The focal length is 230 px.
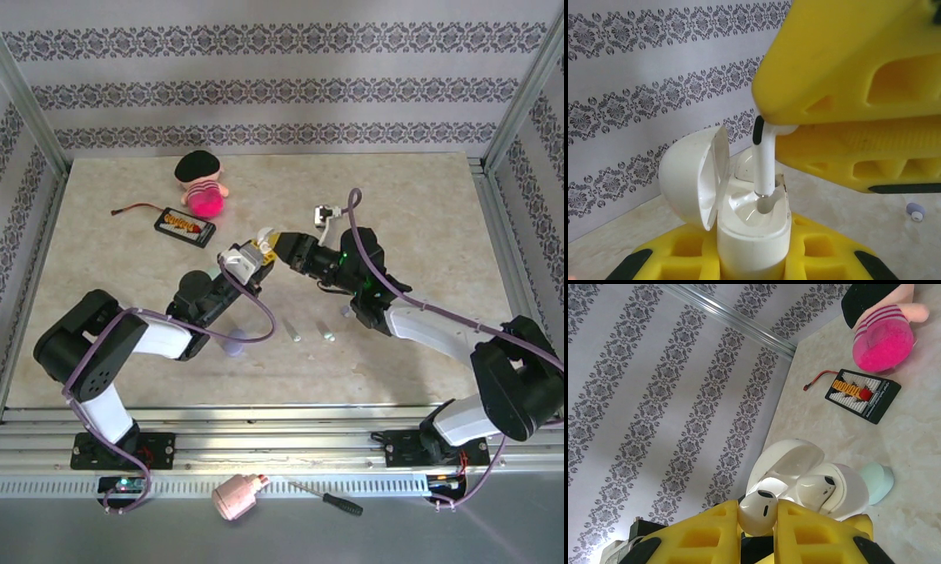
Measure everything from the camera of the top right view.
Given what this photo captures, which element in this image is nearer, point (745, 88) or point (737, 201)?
point (737, 201)

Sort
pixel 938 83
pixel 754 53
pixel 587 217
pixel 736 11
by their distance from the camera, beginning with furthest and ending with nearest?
pixel 754 53 → pixel 736 11 → pixel 587 217 → pixel 938 83

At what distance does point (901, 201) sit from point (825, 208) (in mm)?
112

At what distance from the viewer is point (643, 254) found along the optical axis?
0.192ft

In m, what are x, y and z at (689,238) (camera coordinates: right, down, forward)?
(-0.018, 0.029, 0.068)

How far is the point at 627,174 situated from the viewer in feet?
1.54

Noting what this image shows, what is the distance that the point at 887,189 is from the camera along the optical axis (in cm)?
6.9

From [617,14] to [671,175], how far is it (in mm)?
489

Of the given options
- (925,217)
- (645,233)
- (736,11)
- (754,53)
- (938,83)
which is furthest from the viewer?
(754,53)

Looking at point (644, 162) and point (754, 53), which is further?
point (754, 53)

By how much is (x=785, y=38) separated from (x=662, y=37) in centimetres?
50.3

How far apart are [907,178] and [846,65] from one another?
0.142ft

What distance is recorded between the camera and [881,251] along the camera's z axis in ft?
0.91

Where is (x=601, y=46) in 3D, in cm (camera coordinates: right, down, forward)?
(-27.0, -17.3, 41.0)

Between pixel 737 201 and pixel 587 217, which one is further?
pixel 587 217

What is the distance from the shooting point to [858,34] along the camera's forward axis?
0.122 ft

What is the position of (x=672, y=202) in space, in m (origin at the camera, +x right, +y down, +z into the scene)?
(-0.021, 0.016, 0.061)

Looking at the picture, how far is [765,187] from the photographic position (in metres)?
0.07

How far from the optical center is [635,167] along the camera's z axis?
47.8cm

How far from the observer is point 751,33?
619 millimetres

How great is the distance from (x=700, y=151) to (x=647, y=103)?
46.6cm

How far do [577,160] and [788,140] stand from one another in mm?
475

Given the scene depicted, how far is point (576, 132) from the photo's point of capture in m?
0.40
